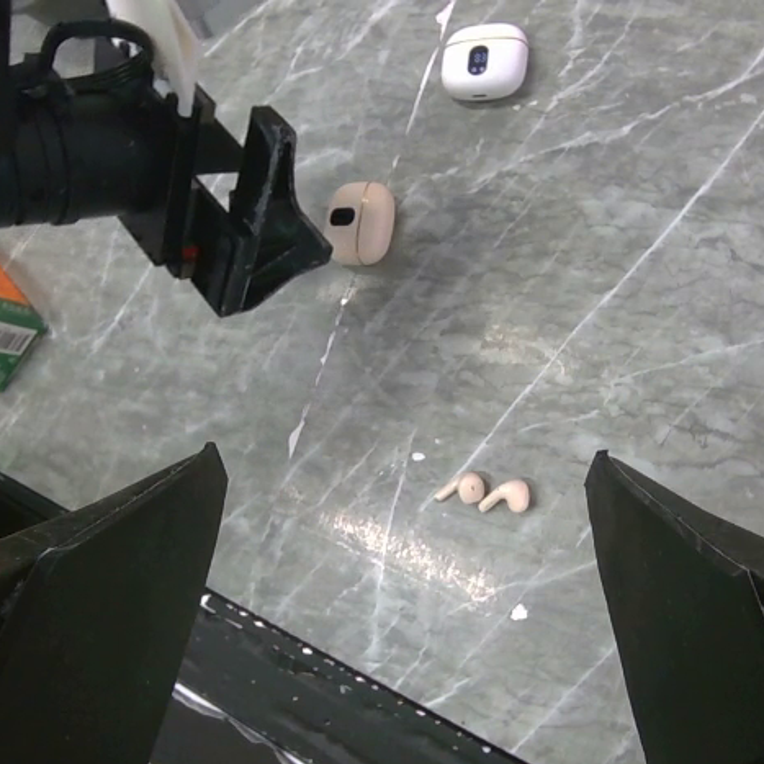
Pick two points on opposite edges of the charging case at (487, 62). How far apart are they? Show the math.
Actual size ~ 5.3 cm
Endpoints: (442, 62), (527, 62)
Size in pixels = 527 - 442 = 85 px
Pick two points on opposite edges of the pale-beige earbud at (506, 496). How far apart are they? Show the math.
Actual size ~ 2.4 cm
Endpoints: (486, 496), (529, 496)
Size in pixels = 529 - 486 = 43 px
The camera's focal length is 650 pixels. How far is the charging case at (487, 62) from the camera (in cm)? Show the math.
Depth = focal length * actual size / size in pixels = 650 * 5.3 / 85 = 40.5 cm
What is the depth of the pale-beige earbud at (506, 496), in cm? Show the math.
Depth = focal length * actual size / size in pixels = 650 * 2.4 / 43 = 36.3 cm
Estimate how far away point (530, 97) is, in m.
0.402
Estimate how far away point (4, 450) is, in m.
0.514
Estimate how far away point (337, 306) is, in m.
0.427
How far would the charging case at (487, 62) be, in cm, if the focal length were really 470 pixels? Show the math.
Depth = focal length * actual size / size in pixels = 470 * 5.3 / 85 = 29.3 cm
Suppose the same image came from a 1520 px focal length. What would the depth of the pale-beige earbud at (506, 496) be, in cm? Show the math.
Depth = focal length * actual size / size in pixels = 1520 * 2.4 / 43 = 84.8 cm
